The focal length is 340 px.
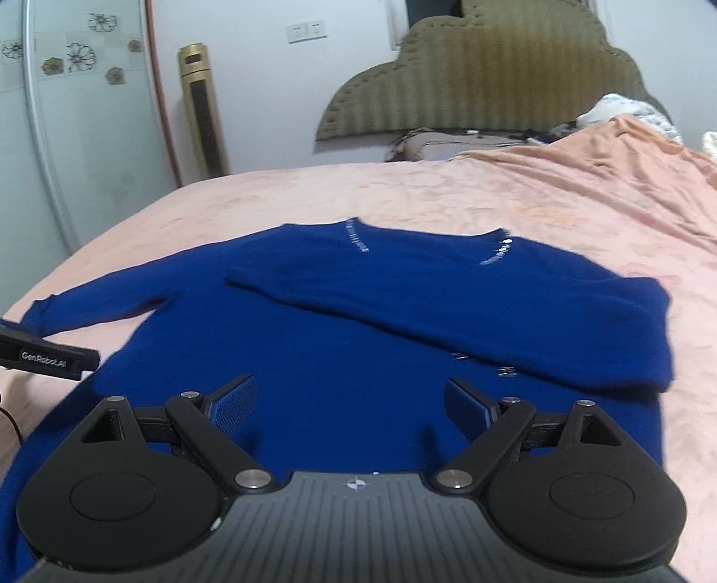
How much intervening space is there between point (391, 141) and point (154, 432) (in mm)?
1564

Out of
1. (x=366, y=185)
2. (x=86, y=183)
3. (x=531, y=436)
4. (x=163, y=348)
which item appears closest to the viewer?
(x=531, y=436)

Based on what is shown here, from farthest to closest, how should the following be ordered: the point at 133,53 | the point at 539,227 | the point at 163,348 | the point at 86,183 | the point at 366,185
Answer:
the point at 133,53 > the point at 86,183 > the point at 366,185 > the point at 539,227 > the point at 163,348

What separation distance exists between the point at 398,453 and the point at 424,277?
16.9 cm

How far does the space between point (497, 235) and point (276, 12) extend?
1517mm

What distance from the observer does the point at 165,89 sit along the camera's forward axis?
4.175 feet

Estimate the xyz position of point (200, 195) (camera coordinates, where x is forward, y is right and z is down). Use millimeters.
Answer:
(708, -363, -223)

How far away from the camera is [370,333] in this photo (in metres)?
0.247

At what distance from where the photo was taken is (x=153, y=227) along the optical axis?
1.844 feet

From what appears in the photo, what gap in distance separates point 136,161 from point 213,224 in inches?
42.92

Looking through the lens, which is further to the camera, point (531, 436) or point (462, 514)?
point (531, 436)

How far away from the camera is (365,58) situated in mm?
1256

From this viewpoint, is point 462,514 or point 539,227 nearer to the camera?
point 462,514

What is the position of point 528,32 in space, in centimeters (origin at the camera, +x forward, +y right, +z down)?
(108.9, 78.4, -120.0)

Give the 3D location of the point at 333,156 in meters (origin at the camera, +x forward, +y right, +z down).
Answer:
(1.495, -0.116, -0.624)

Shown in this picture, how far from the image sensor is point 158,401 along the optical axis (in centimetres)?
20.6

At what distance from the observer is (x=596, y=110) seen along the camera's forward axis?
630 millimetres

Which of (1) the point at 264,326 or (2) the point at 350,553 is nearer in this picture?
(2) the point at 350,553

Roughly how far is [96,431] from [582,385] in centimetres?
23.8

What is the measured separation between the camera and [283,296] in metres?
0.291

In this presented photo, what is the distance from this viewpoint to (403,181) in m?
0.586

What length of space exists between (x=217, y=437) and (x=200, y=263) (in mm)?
352

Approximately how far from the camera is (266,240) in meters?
0.409
